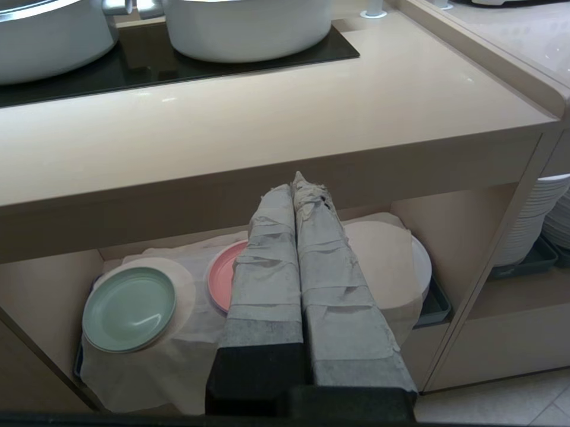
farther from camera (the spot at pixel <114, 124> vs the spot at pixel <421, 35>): the spot at pixel <421, 35>
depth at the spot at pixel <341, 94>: 55.6 cm
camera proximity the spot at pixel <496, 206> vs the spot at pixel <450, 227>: the spot at pixel <496, 206>
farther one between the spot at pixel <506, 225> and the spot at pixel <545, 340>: the spot at pixel <545, 340>
